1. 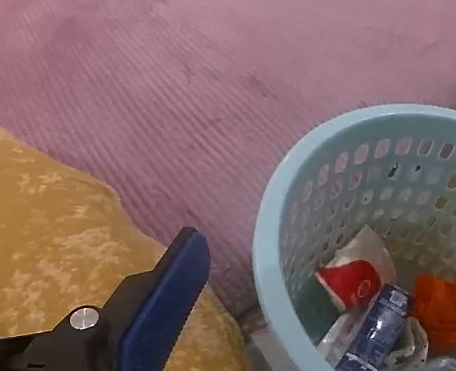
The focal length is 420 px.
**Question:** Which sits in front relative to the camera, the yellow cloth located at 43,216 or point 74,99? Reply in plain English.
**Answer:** Pretty sure it's the yellow cloth located at 43,216.

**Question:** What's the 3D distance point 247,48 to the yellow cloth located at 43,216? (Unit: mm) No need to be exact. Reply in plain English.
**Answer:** They're about 500 millimeters apart.

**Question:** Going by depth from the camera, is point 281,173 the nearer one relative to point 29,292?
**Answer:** No

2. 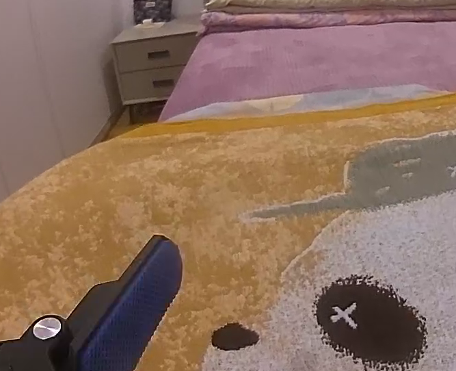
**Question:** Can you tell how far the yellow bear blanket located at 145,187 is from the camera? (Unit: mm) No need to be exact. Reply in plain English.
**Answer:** About 290 millimeters from the camera.

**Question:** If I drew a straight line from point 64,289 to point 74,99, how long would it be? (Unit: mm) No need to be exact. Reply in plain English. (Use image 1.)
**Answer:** Around 424 millimeters.

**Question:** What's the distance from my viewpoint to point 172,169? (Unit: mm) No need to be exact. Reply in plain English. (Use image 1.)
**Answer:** Maybe 490 millimeters.

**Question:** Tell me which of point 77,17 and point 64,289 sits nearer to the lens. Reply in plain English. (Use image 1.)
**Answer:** That would be point 64,289.

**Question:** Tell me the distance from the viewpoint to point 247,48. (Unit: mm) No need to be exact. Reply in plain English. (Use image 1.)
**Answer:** Point 247,48 sits about 639 millimeters away.

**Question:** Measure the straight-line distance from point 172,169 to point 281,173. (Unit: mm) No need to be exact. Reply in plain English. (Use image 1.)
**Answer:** Close to 244 millimeters.

